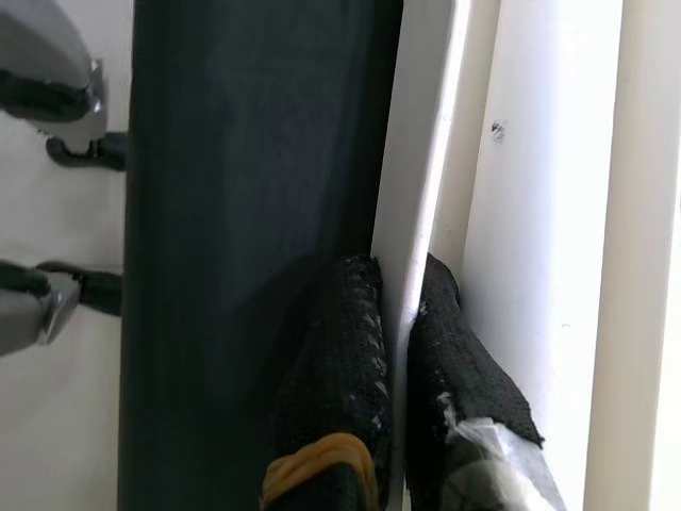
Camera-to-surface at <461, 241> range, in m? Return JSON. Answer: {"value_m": 0.095}
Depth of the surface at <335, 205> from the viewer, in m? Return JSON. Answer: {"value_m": 0.104}
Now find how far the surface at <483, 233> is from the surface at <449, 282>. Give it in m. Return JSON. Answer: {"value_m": 0.025}
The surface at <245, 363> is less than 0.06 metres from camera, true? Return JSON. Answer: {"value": false}
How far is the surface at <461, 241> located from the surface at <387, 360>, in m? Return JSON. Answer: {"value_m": 0.038}
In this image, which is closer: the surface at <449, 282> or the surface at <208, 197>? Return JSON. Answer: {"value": "surface at <449, 282>"}
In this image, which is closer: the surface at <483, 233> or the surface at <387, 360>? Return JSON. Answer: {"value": "surface at <387, 360>"}
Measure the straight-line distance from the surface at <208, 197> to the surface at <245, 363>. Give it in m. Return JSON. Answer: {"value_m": 0.039}
